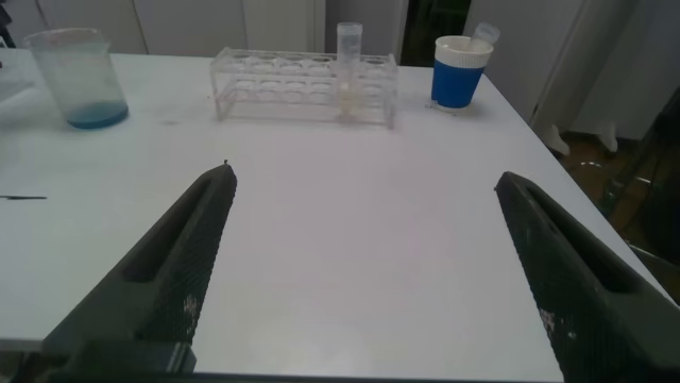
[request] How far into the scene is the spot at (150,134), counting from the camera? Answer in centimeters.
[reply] 43.3 centimeters
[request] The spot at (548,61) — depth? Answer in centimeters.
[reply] 139.9 centimeters
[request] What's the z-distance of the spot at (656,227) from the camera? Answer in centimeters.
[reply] 125.5 centimeters
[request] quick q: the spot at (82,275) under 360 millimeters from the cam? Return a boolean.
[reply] True
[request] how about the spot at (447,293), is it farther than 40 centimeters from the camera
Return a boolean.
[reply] False
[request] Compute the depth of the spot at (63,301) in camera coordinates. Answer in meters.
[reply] 0.248 meters
